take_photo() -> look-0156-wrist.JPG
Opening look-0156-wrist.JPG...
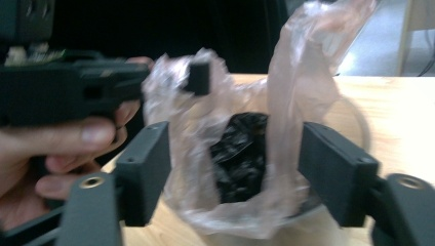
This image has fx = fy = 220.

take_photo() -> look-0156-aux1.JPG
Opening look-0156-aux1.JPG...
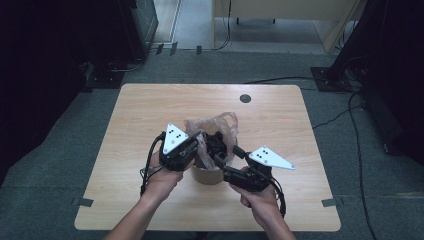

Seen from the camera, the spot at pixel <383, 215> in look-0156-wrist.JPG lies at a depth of 6.3 cm.
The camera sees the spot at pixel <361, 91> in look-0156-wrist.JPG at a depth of 43.2 cm.
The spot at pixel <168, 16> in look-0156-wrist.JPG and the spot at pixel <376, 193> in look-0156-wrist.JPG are 139.5 cm apart.
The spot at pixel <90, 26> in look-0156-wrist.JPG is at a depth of 96.9 cm.
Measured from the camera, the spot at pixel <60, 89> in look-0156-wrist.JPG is 10.8 cm away.
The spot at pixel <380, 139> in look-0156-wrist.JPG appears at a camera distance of 32.7 cm.
